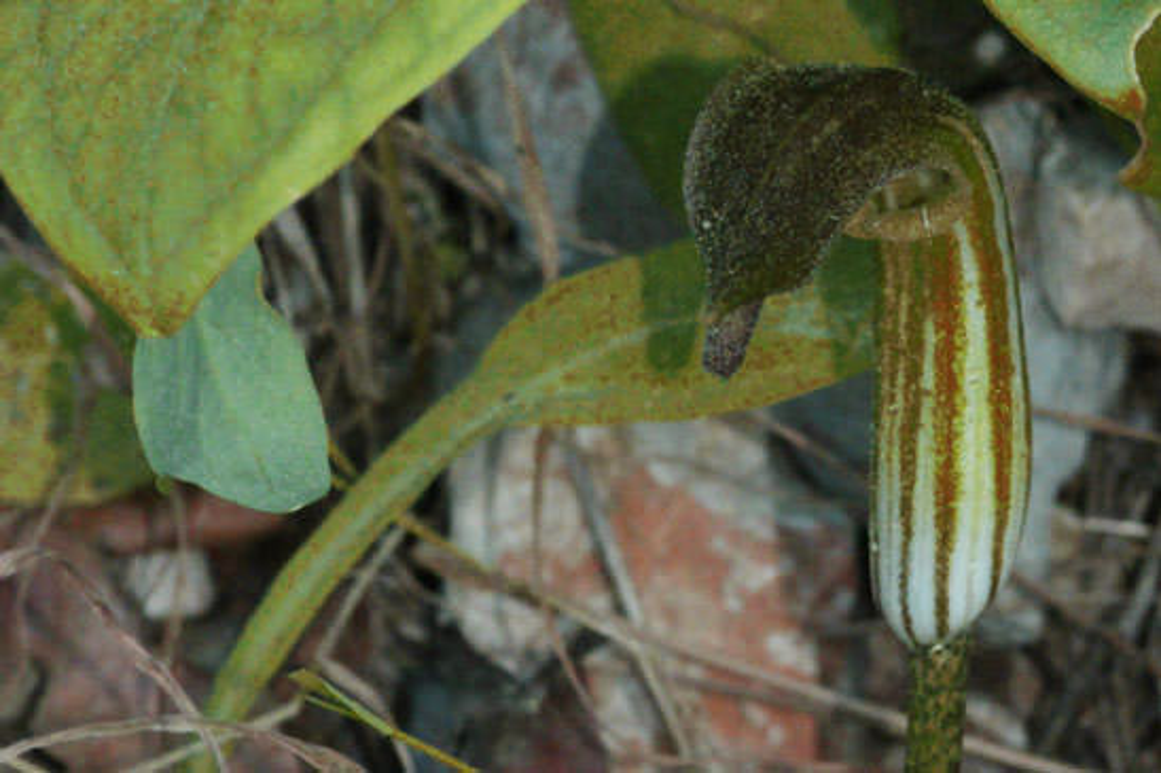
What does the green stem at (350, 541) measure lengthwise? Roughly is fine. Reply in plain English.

Best guess, 3 cm.

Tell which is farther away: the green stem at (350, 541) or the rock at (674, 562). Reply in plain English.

The rock, by depth.

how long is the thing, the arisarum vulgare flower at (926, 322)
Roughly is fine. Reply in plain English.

I'd guess 4 cm.

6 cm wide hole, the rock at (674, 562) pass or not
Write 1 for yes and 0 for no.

1

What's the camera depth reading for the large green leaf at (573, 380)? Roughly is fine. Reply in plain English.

About 13 cm from the camera.

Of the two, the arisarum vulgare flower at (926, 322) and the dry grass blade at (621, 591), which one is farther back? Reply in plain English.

Farther: the dry grass blade

